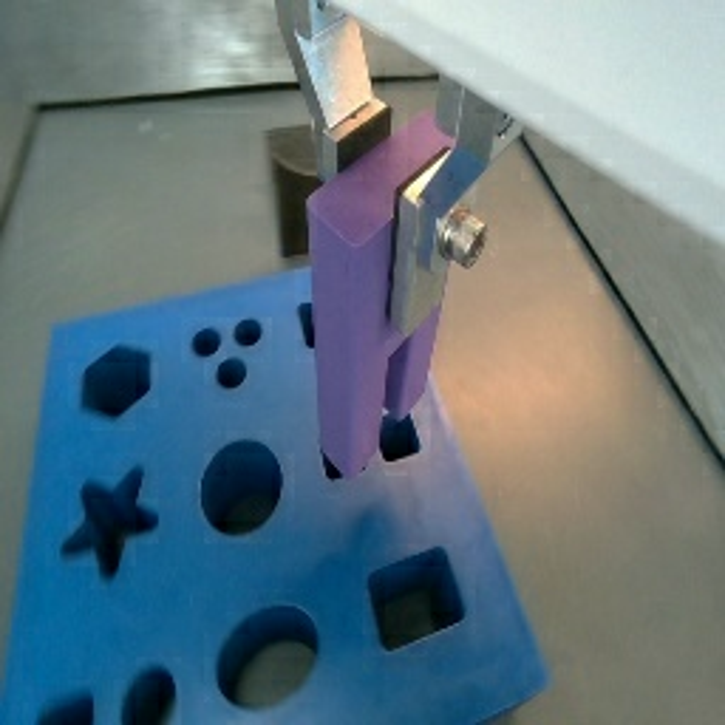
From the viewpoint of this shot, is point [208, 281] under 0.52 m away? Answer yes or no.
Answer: Yes
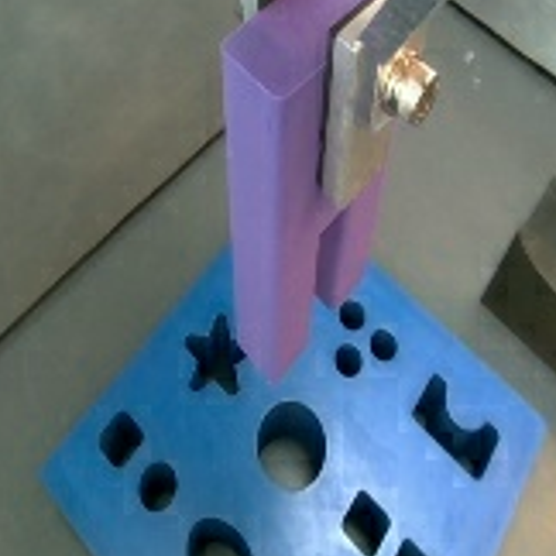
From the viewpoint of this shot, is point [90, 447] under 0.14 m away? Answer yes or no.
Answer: No
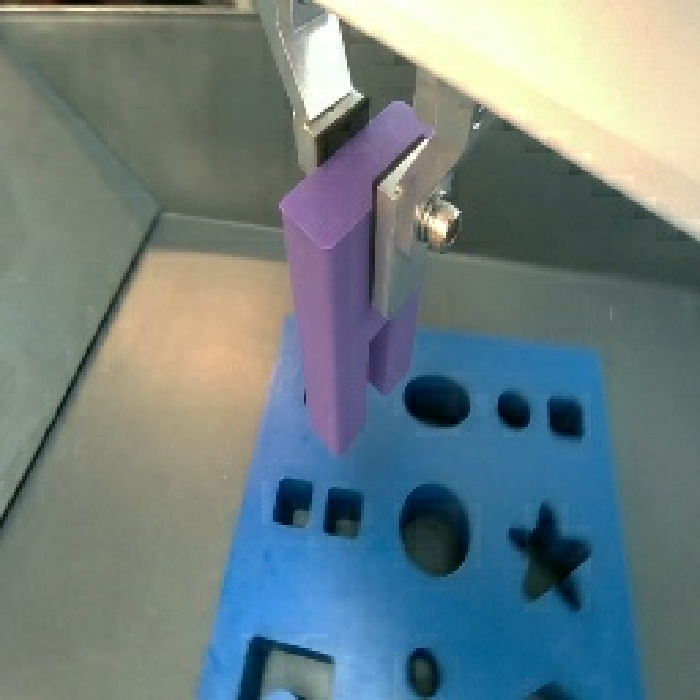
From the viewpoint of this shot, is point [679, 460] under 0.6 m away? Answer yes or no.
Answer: Yes
